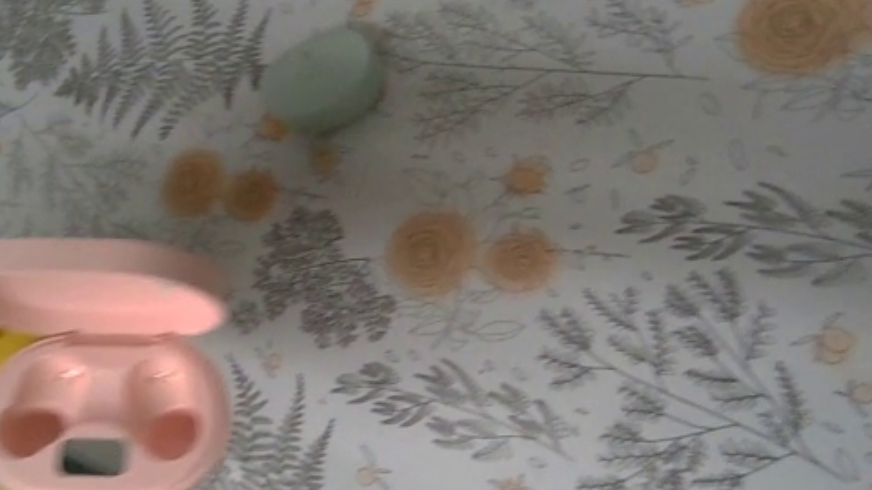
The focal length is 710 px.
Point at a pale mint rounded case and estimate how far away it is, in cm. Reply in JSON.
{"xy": [321, 77], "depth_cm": 33.7}
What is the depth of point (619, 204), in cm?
29.5
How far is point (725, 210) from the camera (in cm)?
27.8
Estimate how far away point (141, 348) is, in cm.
17.1
